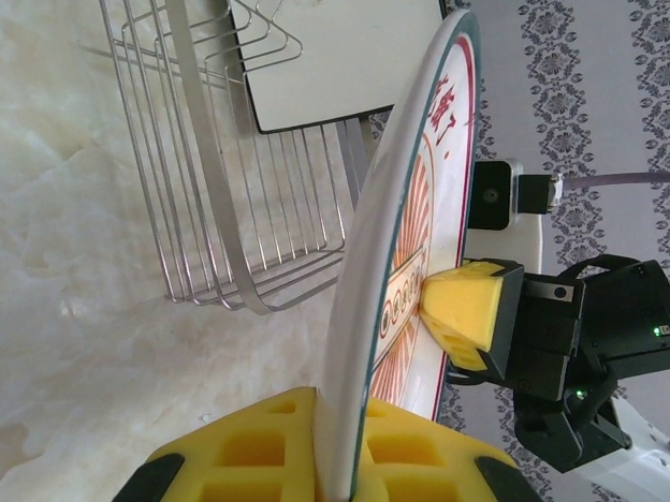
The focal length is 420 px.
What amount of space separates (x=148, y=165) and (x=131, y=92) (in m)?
0.060

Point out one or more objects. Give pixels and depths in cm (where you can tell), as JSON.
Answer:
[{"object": "rack", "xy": [237, 189]}, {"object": "plate", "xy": [381, 242], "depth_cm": 6.3}]

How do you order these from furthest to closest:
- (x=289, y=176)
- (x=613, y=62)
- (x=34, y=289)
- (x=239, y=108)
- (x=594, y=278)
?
(x=613, y=62)
(x=289, y=176)
(x=239, y=108)
(x=594, y=278)
(x=34, y=289)

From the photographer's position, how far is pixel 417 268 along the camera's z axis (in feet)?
0.558

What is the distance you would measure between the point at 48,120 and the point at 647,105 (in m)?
0.722

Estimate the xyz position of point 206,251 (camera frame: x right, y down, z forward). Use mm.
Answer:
(-119, 1, 388)

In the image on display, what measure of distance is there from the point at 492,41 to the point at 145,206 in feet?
1.956

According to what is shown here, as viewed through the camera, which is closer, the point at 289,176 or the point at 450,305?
the point at 450,305

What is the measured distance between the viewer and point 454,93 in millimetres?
140

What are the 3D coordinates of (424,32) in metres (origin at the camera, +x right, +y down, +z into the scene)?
(0.093, -0.226, 0.439)

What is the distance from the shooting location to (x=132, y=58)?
13.55 inches

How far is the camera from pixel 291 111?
43.6cm

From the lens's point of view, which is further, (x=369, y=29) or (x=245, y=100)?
(x=245, y=100)

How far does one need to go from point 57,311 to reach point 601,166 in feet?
2.323

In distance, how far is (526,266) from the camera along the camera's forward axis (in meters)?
0.254

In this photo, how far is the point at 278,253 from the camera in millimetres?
496

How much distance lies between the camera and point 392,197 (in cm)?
6.5

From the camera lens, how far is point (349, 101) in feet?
1.444
